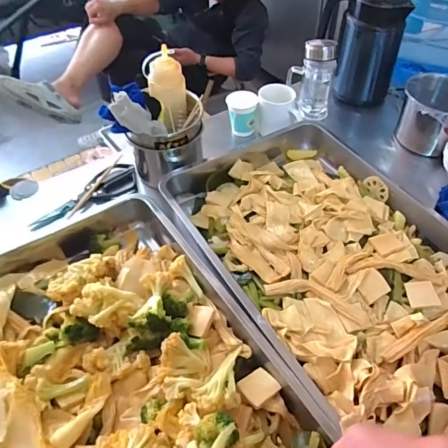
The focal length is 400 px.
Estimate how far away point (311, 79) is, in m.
0.941
